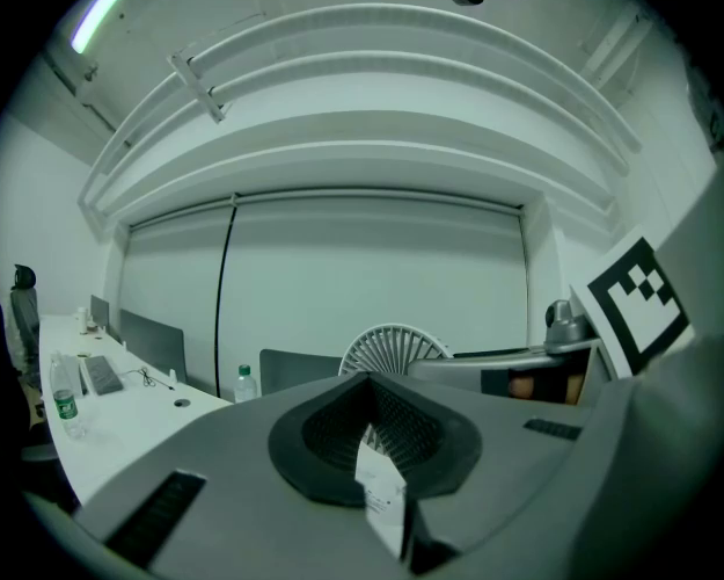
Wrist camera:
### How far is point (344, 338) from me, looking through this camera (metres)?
The camera is 0.790 m from point (344, 338).

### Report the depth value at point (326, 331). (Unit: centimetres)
Looks like 79.9 cm.

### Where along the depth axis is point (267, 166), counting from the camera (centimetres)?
About 69.3 cm from the camera.

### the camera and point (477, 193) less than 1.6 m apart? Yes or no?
Yes

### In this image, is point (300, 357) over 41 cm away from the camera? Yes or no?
Yes

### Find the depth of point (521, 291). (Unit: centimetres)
Maybe 75.8 cm.

